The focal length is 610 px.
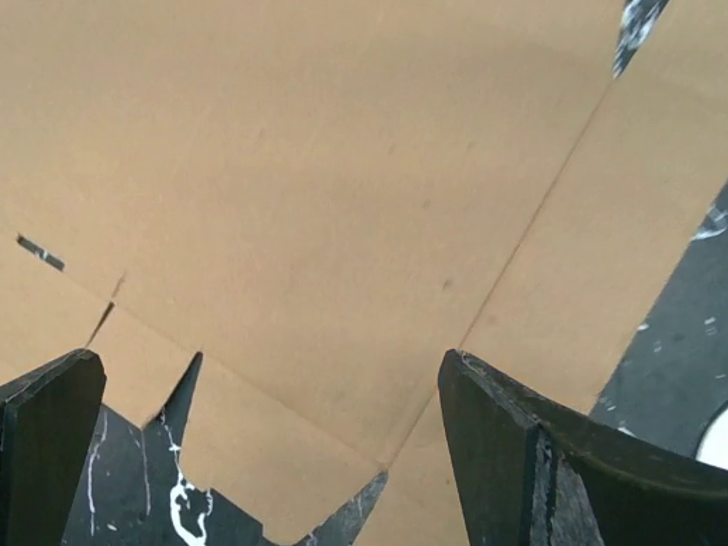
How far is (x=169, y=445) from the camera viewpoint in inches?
9.97

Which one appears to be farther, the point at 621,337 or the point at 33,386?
the point at 621,337

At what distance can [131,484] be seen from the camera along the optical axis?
0.835 feet

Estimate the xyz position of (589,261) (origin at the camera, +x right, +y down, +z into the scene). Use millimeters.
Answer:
(81, -4, 233)

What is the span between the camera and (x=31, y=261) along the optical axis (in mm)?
273

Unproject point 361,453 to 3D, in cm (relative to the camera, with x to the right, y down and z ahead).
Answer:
(-0.2, 7.1, 23.9)

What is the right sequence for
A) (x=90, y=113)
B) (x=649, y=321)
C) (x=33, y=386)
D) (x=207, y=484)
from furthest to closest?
(x=90, y=113) > (x=207, y=484) > (x=649, y=321) > (x=33, y=386)

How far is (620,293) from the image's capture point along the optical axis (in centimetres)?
22.9

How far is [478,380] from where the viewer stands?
121 millimetres

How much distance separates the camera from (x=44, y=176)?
0.905ft

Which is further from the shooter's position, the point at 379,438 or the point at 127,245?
the point at 127,245

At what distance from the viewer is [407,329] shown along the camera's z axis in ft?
0.790

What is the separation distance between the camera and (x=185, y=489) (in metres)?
0.250

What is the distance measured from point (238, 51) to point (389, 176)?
8.9 cm

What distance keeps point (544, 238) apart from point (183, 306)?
0.488 ft

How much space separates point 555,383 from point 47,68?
26.7 cm

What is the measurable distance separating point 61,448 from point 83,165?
0.630 ft

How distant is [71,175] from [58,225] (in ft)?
0.080

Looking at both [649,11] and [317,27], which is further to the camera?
[317,27]

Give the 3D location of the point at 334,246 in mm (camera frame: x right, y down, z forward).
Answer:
(-13, -10, 249)

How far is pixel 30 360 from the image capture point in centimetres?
26.7

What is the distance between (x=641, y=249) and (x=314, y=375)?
130 millimetres

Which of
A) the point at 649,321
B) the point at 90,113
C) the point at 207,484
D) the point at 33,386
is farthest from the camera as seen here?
the point at 90,113
